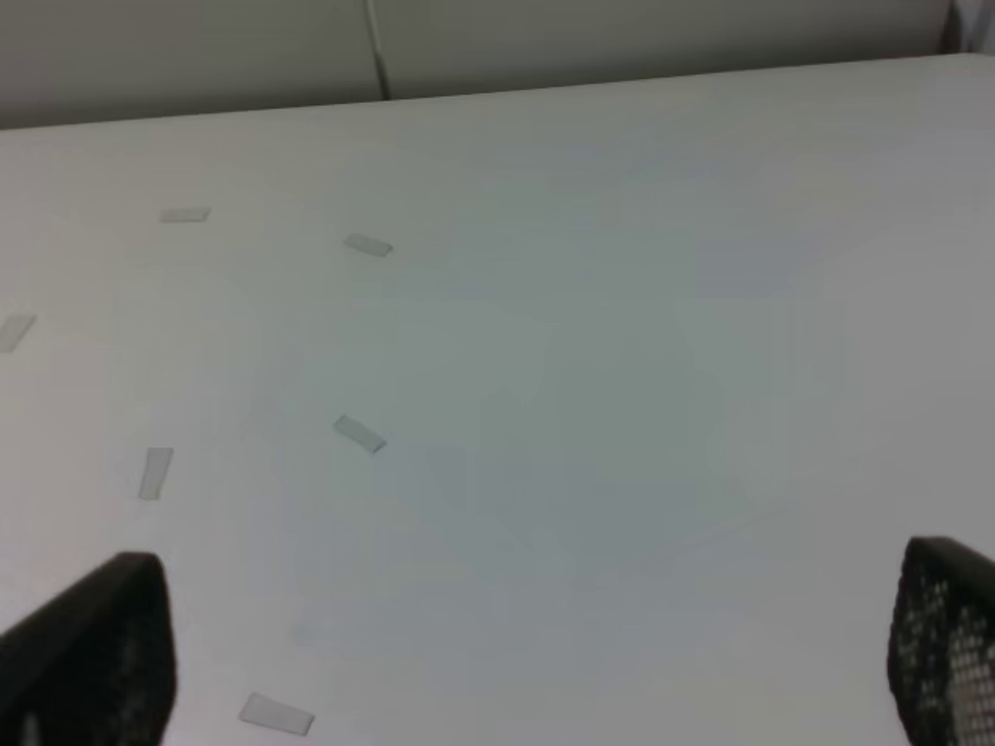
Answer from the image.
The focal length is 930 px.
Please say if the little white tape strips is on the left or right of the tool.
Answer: Left.
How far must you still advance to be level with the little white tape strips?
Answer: 29.9 cm.
